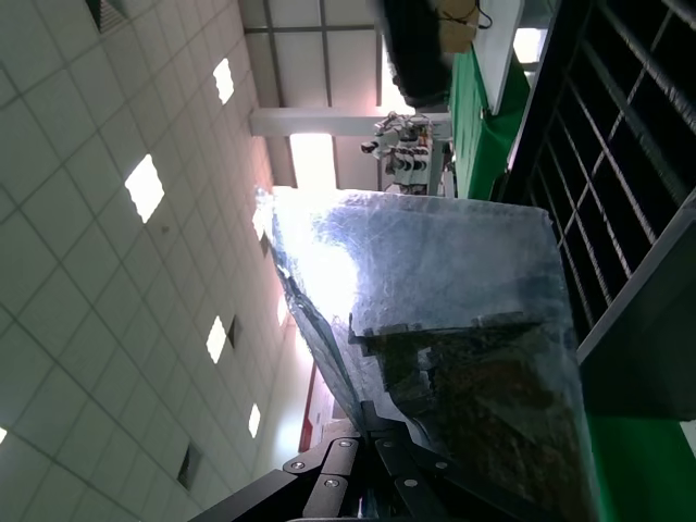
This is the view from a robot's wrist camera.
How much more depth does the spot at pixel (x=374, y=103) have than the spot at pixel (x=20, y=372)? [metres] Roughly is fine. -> 4.8
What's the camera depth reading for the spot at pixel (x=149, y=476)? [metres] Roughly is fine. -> 4.7
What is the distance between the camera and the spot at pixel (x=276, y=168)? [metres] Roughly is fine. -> 8.9
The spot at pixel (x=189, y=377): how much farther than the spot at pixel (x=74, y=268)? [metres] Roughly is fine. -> 2.0
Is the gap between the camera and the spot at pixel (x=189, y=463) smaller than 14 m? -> yes
